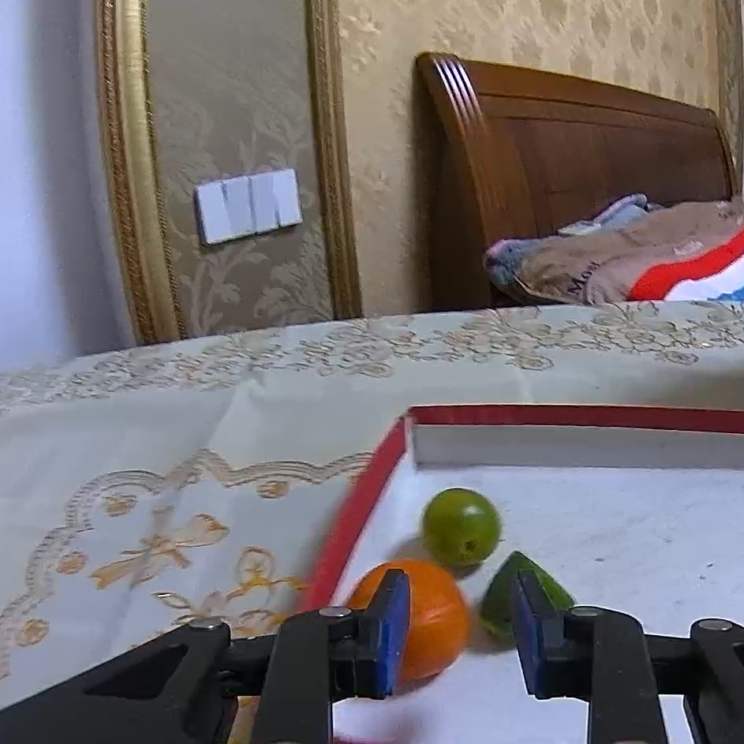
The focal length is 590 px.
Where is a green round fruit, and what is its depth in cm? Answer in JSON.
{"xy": [459, 521], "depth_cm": 23.9}
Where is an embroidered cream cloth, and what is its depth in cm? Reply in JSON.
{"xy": [25, 524], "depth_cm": 28.0}
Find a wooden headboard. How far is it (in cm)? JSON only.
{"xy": [543, 150], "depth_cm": 122.3}
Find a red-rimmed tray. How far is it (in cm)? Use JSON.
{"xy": [674, 517], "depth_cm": 27.3}
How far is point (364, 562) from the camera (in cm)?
24.2
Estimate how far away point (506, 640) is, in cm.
21.6
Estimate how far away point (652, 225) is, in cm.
131.5
